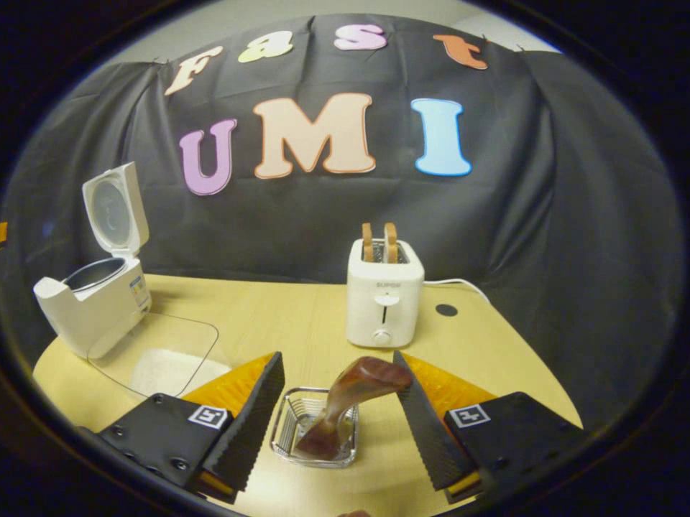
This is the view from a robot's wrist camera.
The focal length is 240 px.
1. At what distance from the camera does the wooden table near x=284, y=316 appear?
(A) 247 millimetres
(B) 468 millimetres
(B) 468 millimetres
2. What's the depth to the white toaster near x=383, y=291?
(A) 323 millimetres
(B) 149 millimetres
(C) 69 millimetres
(D) 32 millimetres
(A) 323 millimetres
3. The point at x=505, y=246 and the shallow rice box near x=169, y=369: which is further from the camera?
(A) the point at x=505, y=246
(B) the shallow rice box near x=169, y=369
(A) the point at x=505, y=246
4. Compute the norm of the vector from the white toaster near x=383, y=291 to the point at x=176, y=285.
(A) 628 millimetres
(B) 410 millimetres
(C) 268 millimetres
(A) 628 millimetres
5. i need the depth for the point at x=451, y=118
(A) 2071 millimetres
(B) 507 millimetres
(C) 1025 millimetres
(D) 251 millimetres
(B) 507 millimetres
6. For the log: distance between the point at x=251, y=290 and the wooden table near x=284, y=316?
(A) 76 millimetres
(B) 36 millimetres
(C) 17 millimetres
(D) 164 millimetres
(D) 164 millimetres
7. If you measured from the camera, would the point at x=176, y=285 or the point at x=160, y=210 be closer?
(A) the point at x=176, y=285
(B) the point at x=160, y=210
(A) the point at x=176, y=285
